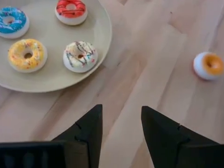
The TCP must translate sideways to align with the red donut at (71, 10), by 2.9 inches left.
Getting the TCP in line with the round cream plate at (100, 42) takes 1.1 inches left and 1.4 inches up.
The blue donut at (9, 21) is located 9.1 inches from the end effector's fingertips.
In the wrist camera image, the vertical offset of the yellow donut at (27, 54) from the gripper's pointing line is 0.9 inches up.
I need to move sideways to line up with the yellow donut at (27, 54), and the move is 5.3 inches left.
